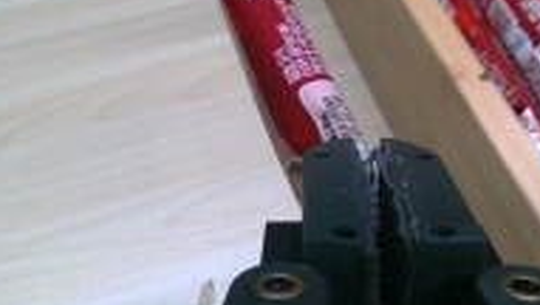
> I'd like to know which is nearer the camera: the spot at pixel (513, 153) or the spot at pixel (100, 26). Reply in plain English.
The spot at pixel (513, 153) is the nearer one.
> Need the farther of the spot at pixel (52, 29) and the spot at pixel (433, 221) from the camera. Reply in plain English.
The spot at pixel (52, 29) sits farther back.
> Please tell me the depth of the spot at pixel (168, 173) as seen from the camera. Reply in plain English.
Estimated at 28.1 cm.
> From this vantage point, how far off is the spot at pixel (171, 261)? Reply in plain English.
About 25.5 cm from the camera.
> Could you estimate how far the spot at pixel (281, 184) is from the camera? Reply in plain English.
Looks like 27.2 cm.
